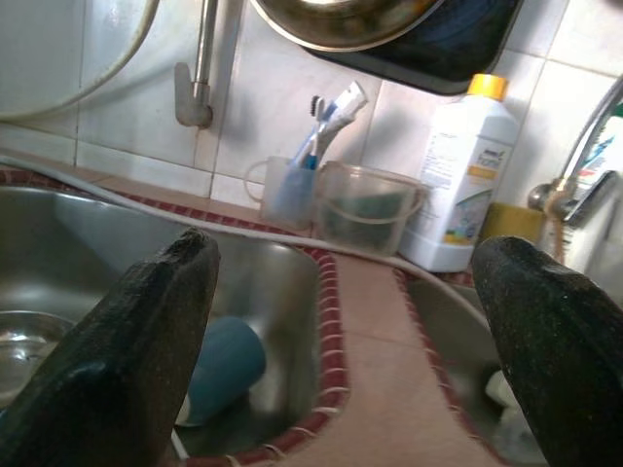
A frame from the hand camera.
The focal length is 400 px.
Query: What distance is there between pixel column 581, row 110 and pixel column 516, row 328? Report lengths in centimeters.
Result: Around 54.6 cm.
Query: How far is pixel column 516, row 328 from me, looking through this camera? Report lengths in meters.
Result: Pixel column 516, row 328 sits about 0.082 m away.
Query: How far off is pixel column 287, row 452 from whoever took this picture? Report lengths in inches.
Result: The camera is 6.9 in from pixel column 287, row 452.
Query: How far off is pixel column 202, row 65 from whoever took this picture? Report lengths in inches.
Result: Maybe 18.4 in.
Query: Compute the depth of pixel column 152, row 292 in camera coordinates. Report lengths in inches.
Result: Around 2.6 in.
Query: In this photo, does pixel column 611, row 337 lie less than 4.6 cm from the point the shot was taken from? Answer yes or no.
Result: No
